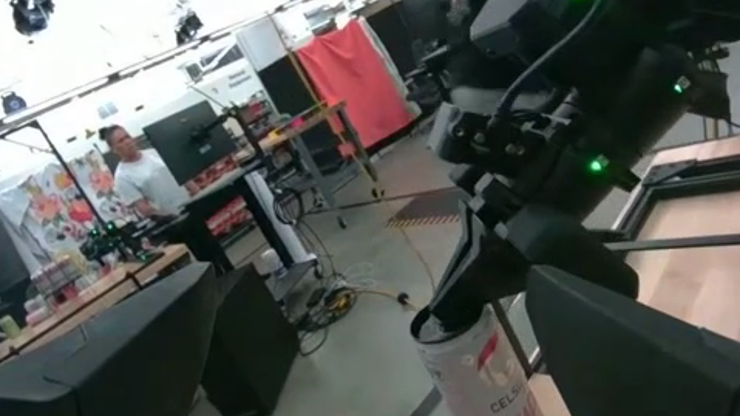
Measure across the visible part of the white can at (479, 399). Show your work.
Physical size: about 6.0 cm
Edge pixels: (452, 413), (526, 376)
Apparent size = sqrt((526 - 452)^2 + (413 - 376)^2) = 83 px
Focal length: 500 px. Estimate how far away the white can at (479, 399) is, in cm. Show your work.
Distance = focal length * physical size / apparent size = 500 * 6.0 / 83 = 36.1 cm
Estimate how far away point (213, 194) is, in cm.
342.7
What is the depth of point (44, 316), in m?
2.772
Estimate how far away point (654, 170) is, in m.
0.774
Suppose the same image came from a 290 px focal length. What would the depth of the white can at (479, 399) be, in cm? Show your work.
Distance = focal length * physical size / apparent size = 290 * 6.0 / 83 = 21.0 cm
